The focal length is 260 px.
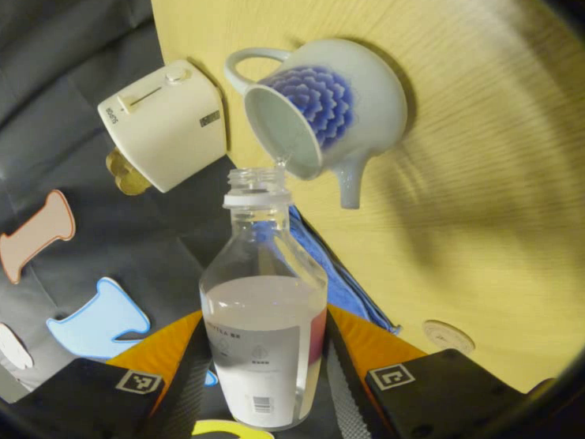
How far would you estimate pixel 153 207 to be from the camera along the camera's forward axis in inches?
19.17

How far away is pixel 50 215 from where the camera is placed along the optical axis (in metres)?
0.405

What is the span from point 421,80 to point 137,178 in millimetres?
428

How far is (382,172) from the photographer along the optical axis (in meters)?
0.196

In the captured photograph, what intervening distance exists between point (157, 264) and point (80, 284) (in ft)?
0.701

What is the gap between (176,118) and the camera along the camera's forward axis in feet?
0.931

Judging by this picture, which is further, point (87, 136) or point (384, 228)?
point (87, 136)

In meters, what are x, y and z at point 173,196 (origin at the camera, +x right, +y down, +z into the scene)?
(-0.259, -0.055, 0.503)

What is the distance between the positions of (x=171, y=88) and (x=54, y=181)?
1.537 ft

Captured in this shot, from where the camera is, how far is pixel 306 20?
0.117 metres

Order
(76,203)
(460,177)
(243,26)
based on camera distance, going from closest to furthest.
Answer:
(460,177)
(243,26)
(76,203)

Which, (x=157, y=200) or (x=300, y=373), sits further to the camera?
(x=157, y=200)

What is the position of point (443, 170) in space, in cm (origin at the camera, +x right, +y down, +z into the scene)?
(10.1, -3.3, 14.2)

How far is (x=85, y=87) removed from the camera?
0.329 m

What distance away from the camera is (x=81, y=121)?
394 millimetres

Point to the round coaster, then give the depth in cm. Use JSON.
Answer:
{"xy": [448, 335], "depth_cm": 24.7}

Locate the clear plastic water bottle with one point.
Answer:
(264,324)

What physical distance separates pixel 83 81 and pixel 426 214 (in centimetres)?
63.7

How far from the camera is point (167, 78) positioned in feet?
0.863
